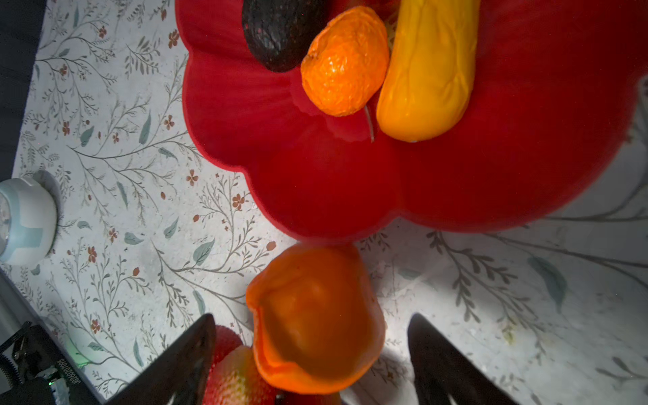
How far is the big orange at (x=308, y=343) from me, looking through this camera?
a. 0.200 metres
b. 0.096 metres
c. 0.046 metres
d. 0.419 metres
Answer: b
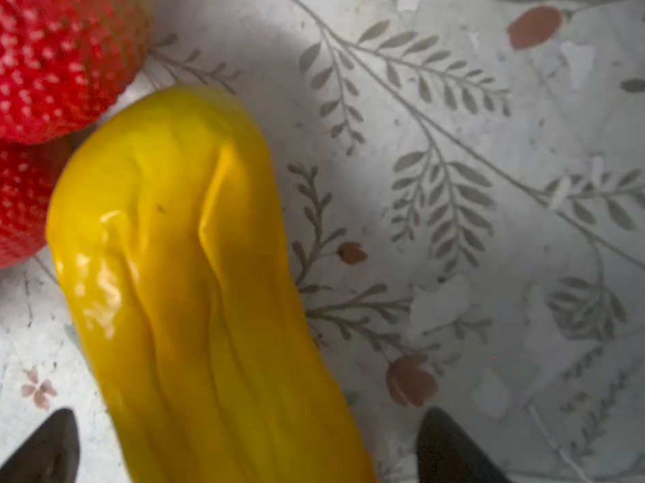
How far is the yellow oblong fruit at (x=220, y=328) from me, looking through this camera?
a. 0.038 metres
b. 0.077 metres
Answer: b
